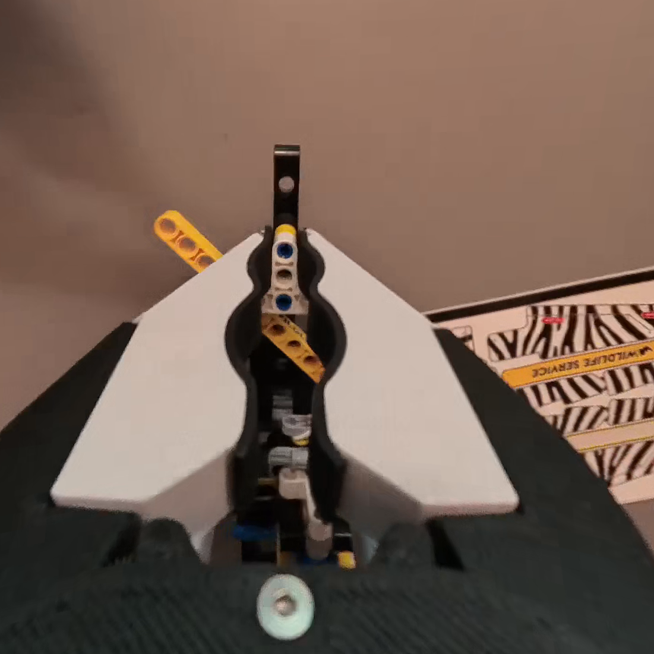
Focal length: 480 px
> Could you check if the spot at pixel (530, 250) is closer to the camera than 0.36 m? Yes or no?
Yes
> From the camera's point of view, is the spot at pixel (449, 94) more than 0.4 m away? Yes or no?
No
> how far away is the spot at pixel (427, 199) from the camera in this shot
Approx. 0.186 m
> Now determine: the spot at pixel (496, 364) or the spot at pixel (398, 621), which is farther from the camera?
The spot at pixel (496, 364)
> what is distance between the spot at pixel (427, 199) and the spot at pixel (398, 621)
Approx. 0.159 m
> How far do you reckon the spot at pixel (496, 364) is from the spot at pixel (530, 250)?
Approx. 0.049 m
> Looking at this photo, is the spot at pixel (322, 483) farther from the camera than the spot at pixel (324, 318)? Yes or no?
No
